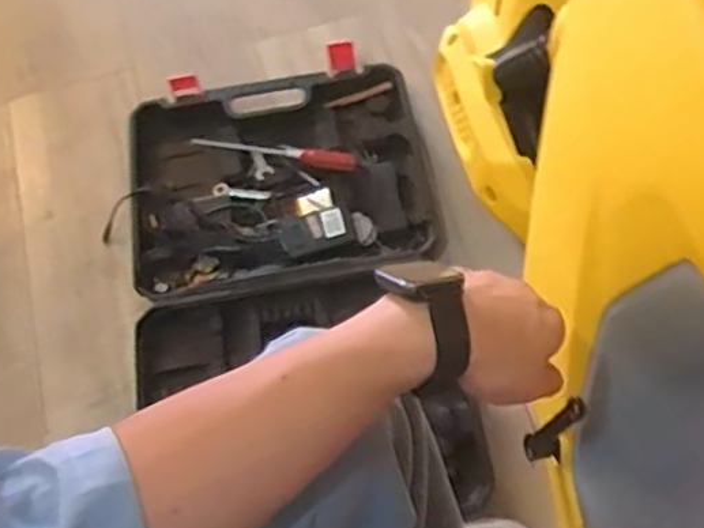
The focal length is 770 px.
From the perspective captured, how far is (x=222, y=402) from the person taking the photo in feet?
1.345

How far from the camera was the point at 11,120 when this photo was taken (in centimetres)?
121.5

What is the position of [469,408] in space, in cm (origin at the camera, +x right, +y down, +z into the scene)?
(14.8, 18.3, 96.9)

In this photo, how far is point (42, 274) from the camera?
1.141m

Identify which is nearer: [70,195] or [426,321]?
[426,321]

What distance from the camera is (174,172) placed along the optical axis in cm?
115.2

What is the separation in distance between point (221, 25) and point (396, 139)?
395 mm

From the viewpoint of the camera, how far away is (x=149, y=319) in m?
1.049

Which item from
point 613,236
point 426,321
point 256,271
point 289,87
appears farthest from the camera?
point 289,87

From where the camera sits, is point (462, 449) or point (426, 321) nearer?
point (426, 321)

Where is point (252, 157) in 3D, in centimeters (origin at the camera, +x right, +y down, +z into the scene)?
(-14.4, -15.7, 114.3)

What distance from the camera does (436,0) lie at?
1307 mm

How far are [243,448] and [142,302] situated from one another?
69.8cm

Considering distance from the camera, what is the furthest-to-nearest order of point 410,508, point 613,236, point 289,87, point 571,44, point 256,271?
point 289,87
point 256,271
point 571,44
point 613,236
point 410,508

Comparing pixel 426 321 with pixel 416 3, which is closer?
pixel 426 321

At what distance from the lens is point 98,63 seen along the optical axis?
4.375 feet

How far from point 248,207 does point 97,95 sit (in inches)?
11.42

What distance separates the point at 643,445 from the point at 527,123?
1.115ft

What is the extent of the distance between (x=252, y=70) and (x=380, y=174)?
31.6cm

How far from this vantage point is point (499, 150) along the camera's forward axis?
0.831 metres

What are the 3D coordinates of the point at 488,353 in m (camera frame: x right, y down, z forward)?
(0.074, 0.048, 0.413)

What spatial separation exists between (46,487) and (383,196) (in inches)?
31.63

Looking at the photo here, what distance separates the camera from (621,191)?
1.842ft
